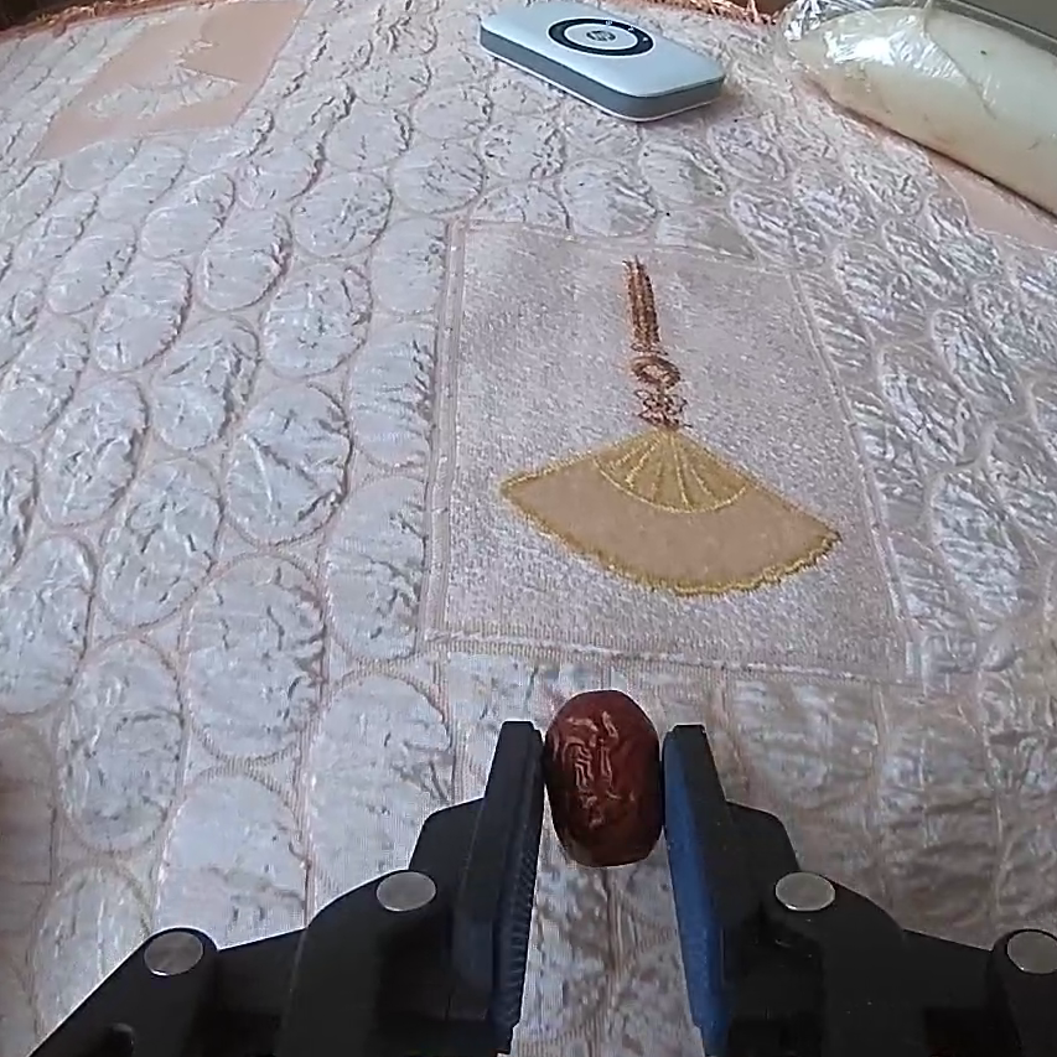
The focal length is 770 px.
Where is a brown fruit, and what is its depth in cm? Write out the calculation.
Location: (604, 757)
Opposite edges: (598, 690), (607, 865)
Apparent size = sqrt((607 - 598)^2 + (865 - 690)^2) = 175 px
Real size: about 2.8 cm
Distance = focal length * real size / apparent size = 770 * 2.8 / 175 = 12.3 cm
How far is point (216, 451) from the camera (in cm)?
16.3
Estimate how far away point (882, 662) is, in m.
0.16
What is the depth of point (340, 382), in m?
0.18
